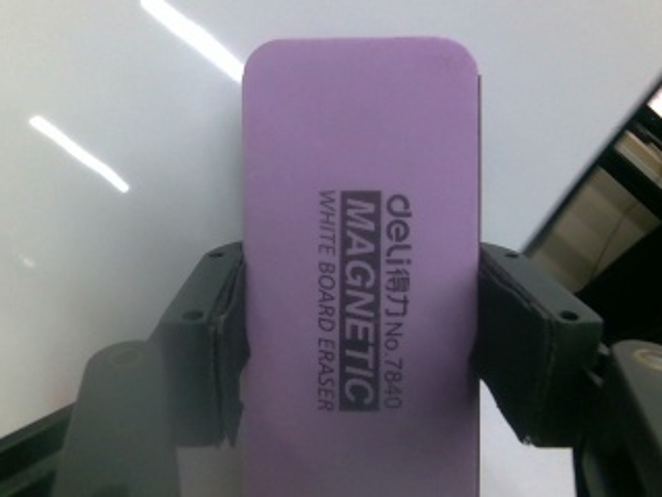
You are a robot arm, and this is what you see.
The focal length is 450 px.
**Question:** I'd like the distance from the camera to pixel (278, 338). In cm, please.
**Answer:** The camera is 8.5 centimeters from pixel (278, 338).

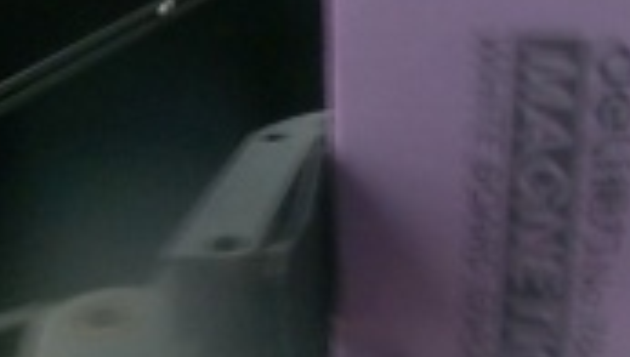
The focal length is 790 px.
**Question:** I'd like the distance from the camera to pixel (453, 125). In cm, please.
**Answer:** The camera is 8.0 centimeters from pixel (453, 125).

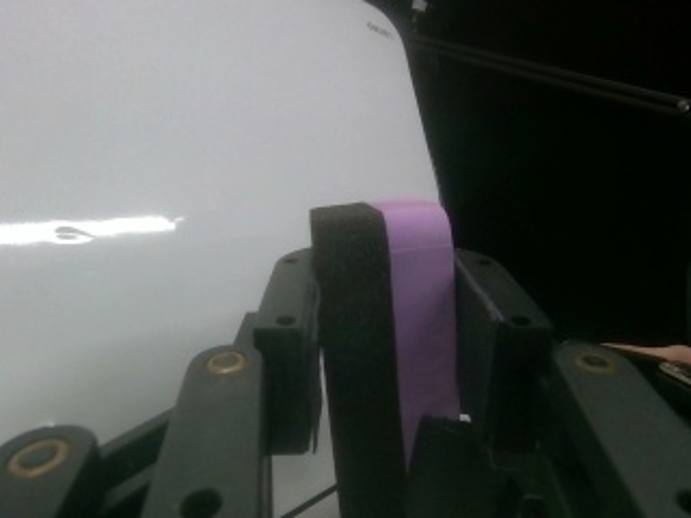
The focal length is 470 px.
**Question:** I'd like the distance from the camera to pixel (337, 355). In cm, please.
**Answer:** The camera is 8.9 centimeters from pixel (337, 355).

